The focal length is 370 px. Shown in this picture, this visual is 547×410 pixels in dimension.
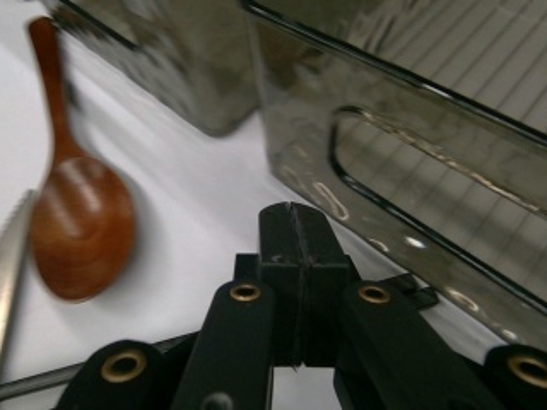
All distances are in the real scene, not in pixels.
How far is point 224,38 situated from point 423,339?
0.369 feet

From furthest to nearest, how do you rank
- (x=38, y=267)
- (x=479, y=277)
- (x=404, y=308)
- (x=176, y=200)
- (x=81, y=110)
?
(x=81, y=110) > (x=176, y=200) > (x=38, y=267) > (x=479, y=277) > (x=404, y=308)

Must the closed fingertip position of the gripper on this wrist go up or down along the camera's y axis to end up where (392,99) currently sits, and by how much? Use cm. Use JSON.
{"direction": "up", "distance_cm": 2.9}

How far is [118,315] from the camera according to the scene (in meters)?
0.130

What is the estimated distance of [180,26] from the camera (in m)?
0.117

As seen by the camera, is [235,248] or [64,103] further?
[64,103]

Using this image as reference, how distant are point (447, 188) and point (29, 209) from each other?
0.170 m

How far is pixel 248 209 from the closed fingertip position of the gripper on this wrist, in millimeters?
36

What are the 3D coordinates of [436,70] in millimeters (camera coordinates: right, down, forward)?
(75, -62, 176)

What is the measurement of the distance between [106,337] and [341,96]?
0.110 meters

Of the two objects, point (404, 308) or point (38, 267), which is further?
point (38, 267)

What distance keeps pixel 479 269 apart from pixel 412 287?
29mm

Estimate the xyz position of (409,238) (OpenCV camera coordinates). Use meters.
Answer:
(0.040, 0.010, 0.114)

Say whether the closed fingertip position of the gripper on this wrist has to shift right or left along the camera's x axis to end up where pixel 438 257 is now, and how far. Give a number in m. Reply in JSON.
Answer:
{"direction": "right", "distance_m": 0.046}

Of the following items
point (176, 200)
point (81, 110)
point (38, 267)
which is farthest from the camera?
point (81, 110)

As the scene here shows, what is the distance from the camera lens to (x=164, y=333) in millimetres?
126

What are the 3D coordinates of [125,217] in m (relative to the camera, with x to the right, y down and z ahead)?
(-0.055, 0.005, 0.134)

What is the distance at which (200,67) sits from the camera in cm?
13.2

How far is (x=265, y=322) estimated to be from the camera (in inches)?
2.39

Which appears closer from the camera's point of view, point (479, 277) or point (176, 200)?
point (479, 277)

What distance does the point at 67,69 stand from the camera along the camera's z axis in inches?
7.67

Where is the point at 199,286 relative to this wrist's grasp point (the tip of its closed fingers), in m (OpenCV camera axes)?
(-0.029, 0.023, 0.020)

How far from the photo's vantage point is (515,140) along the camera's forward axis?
0.068m

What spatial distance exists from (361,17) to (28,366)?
186 mm

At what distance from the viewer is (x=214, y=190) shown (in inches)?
5.98

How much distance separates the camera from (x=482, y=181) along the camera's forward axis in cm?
8.0

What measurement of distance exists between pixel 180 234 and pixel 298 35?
0.287ft
